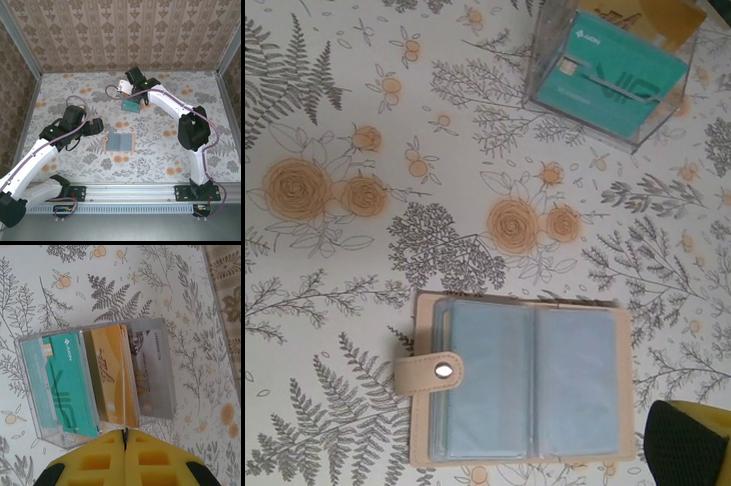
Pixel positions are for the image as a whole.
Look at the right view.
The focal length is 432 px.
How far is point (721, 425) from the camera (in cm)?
7.6
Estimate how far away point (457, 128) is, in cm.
30.4
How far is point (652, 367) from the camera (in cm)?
32.1
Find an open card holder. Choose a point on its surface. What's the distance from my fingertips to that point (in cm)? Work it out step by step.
Where the fingertips would meet: pixel (435, 423), depth ≈ 9.4 cm
Open card holder: pixel (528, 382), depth ≈ 27.8 cm
Ahead = object depth - fingertip depth = 27.8 - 9.4 = 18.4 cm
Right of the fingertips ≈ 6.3 cm
Down from the fingertips ≈ 4.1 cm
Total distance = √(ahead² + right² + down²) = √(18.4² + 6.3² + 4.1²) = 19.9 cm
